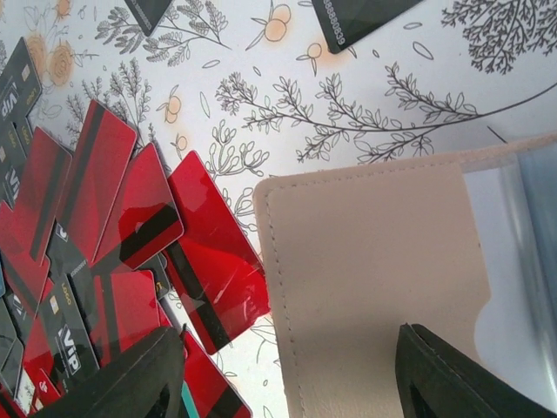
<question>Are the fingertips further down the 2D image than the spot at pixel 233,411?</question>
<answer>No</answer>
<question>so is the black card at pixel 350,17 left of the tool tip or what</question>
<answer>No</answer>
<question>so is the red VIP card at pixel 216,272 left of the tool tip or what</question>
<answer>Yes</answer>
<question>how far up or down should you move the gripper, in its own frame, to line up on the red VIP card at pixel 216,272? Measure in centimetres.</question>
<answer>Down 2.9 centimetres</answer>
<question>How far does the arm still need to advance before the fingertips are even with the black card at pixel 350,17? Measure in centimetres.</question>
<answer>8.3 centimetres</answer>
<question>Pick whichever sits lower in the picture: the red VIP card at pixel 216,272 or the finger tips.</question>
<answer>The finger tips</answer>
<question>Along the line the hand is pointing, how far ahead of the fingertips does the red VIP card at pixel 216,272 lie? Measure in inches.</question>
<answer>2.9 inches</answer>
